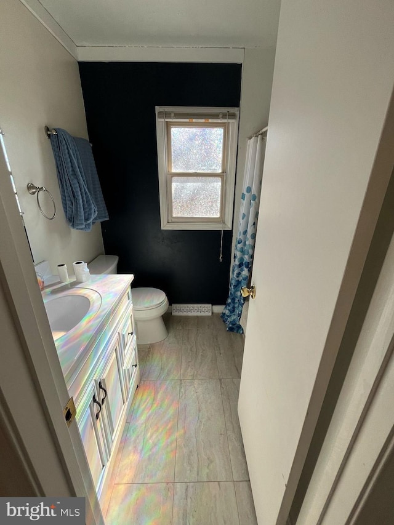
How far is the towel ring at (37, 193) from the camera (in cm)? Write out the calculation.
Endpoints: (30, 182), (53, 220)
True size: about 24.8 cm
Size in pixels = sqrt((53 - 30)^2 + (220 - 182)^2) = 44 px
Focal length: about 230 px
Depth = focal length * true size / size in pixels = 230 * 24.8 / 44 = 129.6 cm
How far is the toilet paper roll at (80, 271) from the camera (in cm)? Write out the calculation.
Endpoints: (79, 260), (79, 282)
True size: about 12.6 cm
Size in pixels = 282 - 260 = 22 px
Depth = focal length * true size / size in pixels = 230 * 12.6 / 22 = 131.7 cm
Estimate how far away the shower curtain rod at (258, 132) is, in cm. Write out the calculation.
Endpoints: (248, 139), (267, 127)
True size: about 16.5 cm
Size in pixels = sqrt((267 - 248)^2 + (139 - 127)^2) = 22 px
Depth = focal length * true size / size in pixels = 230 * 16.5 / 22 = 172.5 cm
